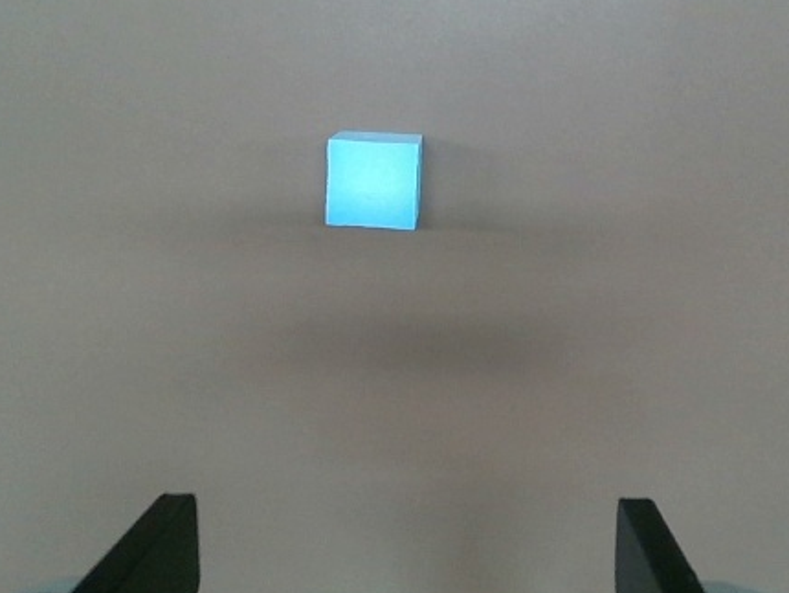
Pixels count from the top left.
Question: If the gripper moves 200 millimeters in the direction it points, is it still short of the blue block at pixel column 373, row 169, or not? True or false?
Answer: true

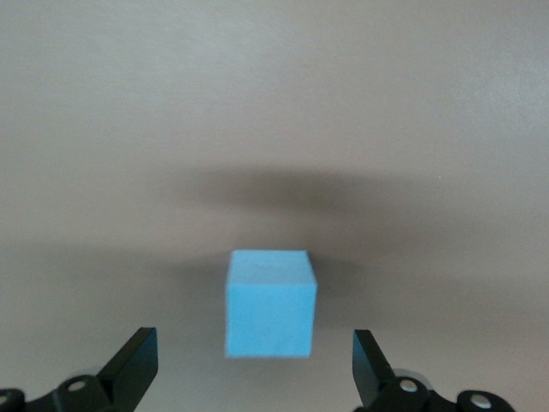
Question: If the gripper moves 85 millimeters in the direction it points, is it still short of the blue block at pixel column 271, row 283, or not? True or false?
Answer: false

